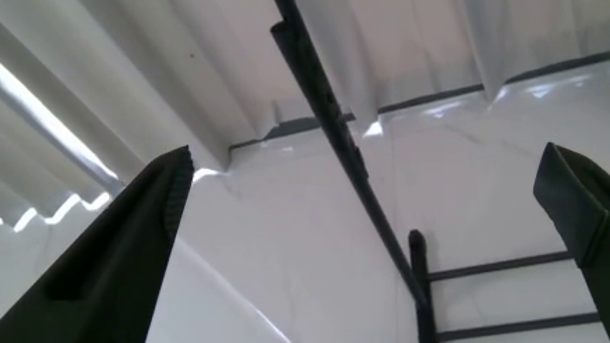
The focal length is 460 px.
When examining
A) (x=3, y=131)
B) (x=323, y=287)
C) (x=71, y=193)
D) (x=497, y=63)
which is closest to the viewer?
(x=323, y=287)

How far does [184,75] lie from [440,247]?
929 millimetres

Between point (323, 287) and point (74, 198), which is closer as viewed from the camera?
point (323, 287)

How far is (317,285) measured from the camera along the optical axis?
1.153 m

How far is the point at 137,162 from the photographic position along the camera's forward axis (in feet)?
5.266

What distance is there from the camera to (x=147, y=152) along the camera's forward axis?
1.531 meters

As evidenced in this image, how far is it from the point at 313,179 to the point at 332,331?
1.631 feet

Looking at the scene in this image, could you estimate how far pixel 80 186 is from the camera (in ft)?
5.671

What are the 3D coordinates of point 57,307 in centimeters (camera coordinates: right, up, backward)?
(-7.3, -4.0, -13.7)

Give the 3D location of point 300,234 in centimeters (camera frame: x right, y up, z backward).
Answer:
(-1.0, -18.0, -128.6)

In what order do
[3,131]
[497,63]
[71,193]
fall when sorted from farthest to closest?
[71,193]
[3,131]
[497,63]

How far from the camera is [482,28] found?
3.990 feet

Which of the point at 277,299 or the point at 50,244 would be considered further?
the point at 50,244

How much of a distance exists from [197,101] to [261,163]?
0.294 meters

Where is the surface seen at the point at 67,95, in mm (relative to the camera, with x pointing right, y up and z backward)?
(-716, 230, -1405)

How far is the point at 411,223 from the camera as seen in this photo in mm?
1164

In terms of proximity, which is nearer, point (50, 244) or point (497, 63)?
point (497, 63)

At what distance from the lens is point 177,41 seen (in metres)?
1.362

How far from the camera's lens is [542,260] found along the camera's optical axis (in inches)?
37.66

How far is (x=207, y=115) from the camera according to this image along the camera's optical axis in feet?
5.097

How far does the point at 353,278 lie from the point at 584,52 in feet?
3.014

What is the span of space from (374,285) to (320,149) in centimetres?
52.6

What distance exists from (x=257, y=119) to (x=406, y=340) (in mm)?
916
